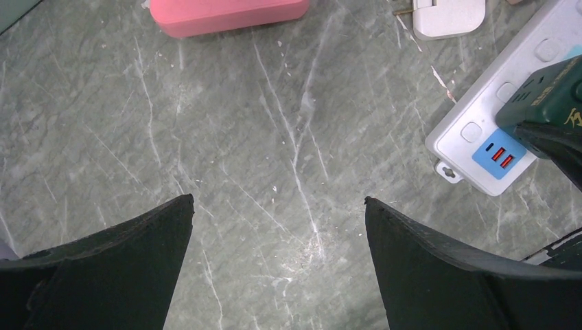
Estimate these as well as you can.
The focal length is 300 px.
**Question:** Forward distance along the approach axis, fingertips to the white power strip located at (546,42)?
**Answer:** 14.9 cm

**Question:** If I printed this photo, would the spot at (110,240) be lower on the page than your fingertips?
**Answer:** yes

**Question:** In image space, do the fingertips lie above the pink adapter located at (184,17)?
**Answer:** no

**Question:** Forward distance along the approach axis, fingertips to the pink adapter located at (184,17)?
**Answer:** 16.7 cm

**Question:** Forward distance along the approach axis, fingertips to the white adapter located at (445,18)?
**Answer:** 18.0 cm

